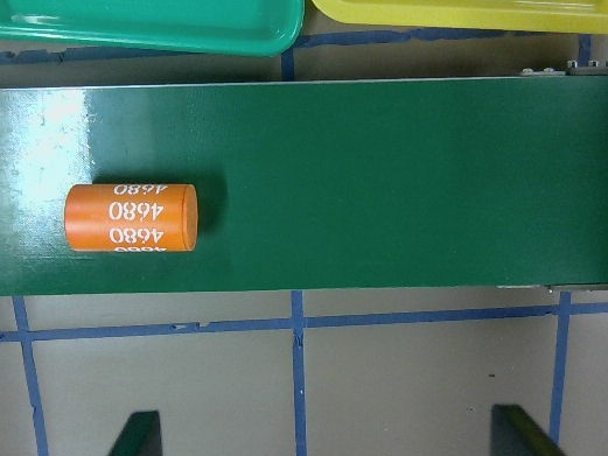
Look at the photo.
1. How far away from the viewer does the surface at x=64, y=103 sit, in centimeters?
37 centimeters or so.
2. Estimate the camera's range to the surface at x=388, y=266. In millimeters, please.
It's about 403 millimeters away.
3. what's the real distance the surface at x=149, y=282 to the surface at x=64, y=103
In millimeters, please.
Best guess: 142 millimeters.
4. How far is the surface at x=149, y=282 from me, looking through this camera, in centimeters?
Estimated at 40 centimeters.
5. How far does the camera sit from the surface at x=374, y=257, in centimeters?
Around 40 centimeters.
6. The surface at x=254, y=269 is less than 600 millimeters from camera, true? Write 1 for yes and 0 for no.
1
